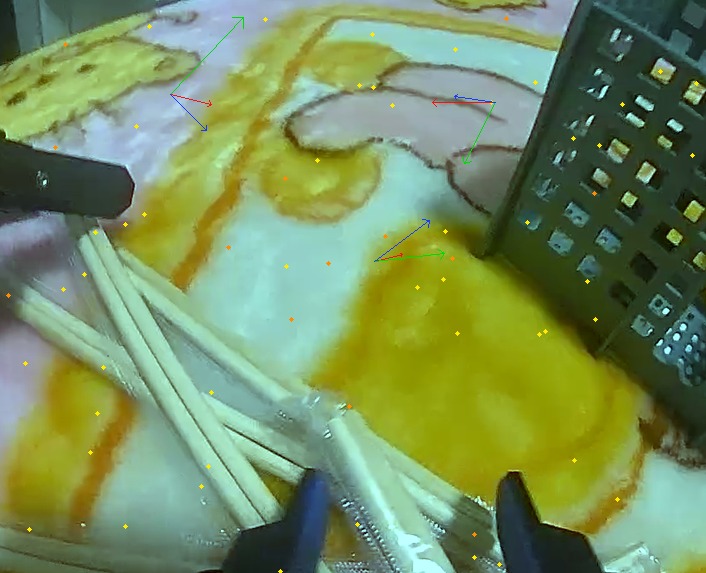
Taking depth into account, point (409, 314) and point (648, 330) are 0.084 meters apart.
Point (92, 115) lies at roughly 0.235 meters from the camera.
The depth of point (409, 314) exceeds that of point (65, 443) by 0.045 meters.
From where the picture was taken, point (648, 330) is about 0.163 meters away.
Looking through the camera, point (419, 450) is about 0.144 meters away.
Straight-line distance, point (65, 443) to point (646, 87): 0.192 meters.
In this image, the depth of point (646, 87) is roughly 0.125 meters.
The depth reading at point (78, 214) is 0.161 meters.
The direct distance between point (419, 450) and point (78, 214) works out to 0.134 meters.
